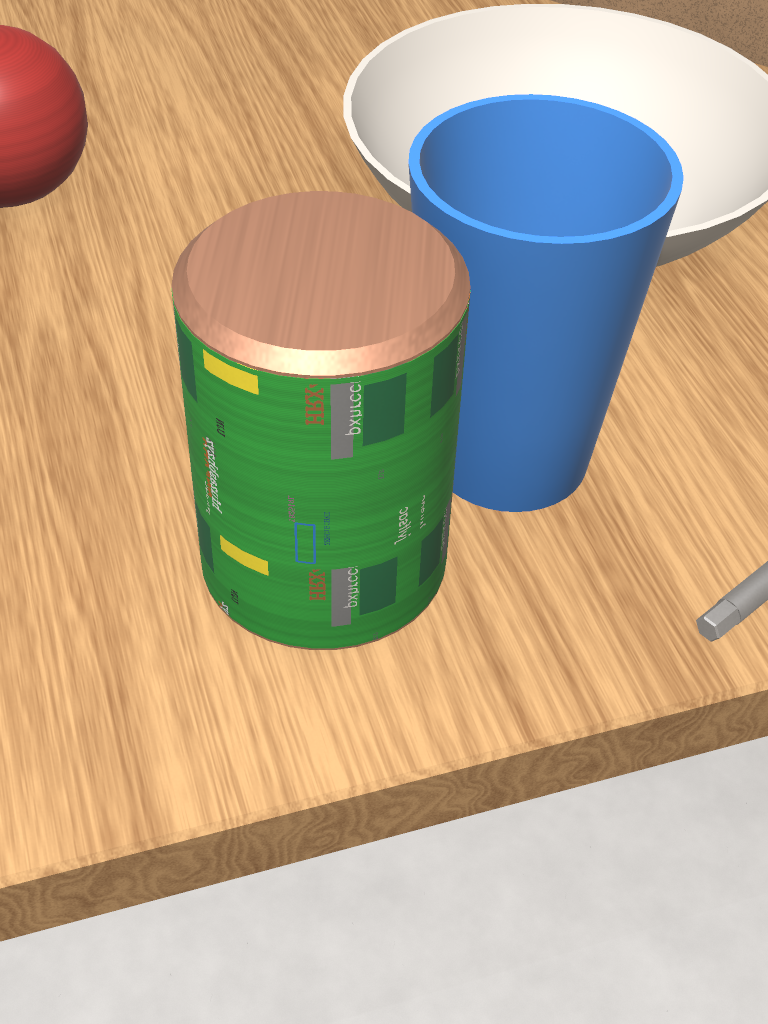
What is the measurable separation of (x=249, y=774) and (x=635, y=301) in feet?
0.547

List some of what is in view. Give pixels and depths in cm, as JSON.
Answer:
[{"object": "can", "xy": [322, 412], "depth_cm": 31.7}]

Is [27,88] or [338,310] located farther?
[27,88]

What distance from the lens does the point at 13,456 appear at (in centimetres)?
44.0

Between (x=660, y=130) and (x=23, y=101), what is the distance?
0.258 metres

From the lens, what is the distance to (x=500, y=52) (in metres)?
0.573

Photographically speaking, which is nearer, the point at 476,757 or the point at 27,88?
the point at 476,757

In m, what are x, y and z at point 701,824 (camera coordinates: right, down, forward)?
(0.291, 0.287, 1.236)

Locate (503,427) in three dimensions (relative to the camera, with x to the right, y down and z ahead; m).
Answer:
(0.035, -0.025, 0.398)

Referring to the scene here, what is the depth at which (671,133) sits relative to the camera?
22.07 inches

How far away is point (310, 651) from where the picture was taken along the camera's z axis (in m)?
0.387

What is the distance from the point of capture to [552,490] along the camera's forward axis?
0.424 metres

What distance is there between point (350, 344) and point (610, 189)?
0.128m

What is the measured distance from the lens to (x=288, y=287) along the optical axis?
1.067 ft

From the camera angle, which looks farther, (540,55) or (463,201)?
(540,55)

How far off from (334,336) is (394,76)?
27.2cm

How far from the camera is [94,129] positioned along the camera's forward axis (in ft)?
1.905

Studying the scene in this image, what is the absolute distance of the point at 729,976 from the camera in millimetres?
1136
